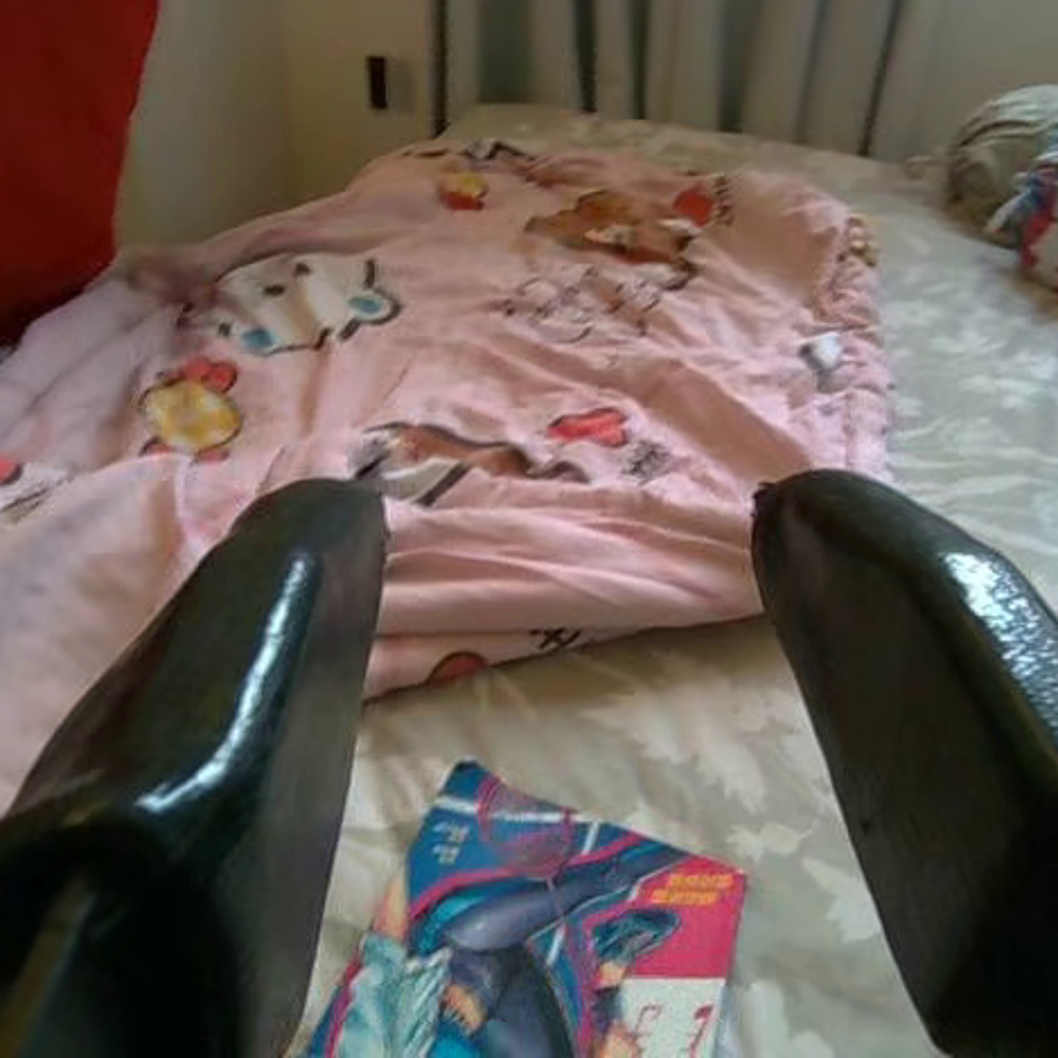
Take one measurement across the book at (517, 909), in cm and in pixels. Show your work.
Real span ≈ 15.4 cm
Edges: (382, 909), (741, 909)
Apparent span = 741 - 382 = 359 px
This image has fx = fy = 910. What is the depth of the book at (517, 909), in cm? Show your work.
Distance from the camera = focal length × real span / apparent span = 910 × 15.4 / 359 = 39.0 cm
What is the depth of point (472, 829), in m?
0.41
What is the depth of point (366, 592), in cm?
9.1
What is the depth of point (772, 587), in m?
0.10
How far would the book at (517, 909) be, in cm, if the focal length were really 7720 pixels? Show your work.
Distance from the camera = focal length × real span / apparent span = 7720 × 15.4 / 359 = 331.2 cm
